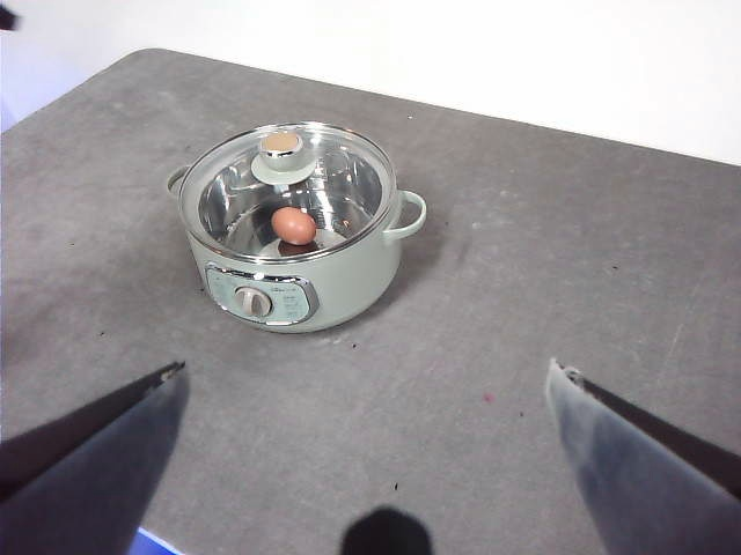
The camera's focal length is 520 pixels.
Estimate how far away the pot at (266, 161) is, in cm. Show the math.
True span ≈ 22.9 cm
Edge pixels: (196, 263), (396, 188)
Span in the image = √((396 − 196)² + (263 − 188)²) = 214 px
Depth = focal length × true span / span in the image = 520 × 22.9 / 214 = 55.6 cm
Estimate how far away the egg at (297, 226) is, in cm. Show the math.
True span ≈ 5.1 cm
Edge pixels: (272, 226), (315, 226)
Span in the image = 315 − 272 = 43 px
Depth = focal length × true span / span in the image = 520 × 5.1 / 43 = 61.7 cm
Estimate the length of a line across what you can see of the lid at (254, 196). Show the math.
True span ≈ 23.5 cm
Edge pixels: (179, 204), (394, 182)
Span in the image = √((394 − 179)² + (204 − 182)²) = 216 px
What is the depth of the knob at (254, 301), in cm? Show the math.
True span ≈ 3.4 cm
Edge pixels: (237, 301), (270, 301)
Span in the image = 270 − 237 = 33 px
Depth = focal length × true span / span in the image = 520 × 3.4 / 33 = 53.6 cm
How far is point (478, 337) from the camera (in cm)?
59.8
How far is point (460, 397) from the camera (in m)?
0.549
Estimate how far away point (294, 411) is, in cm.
54.3
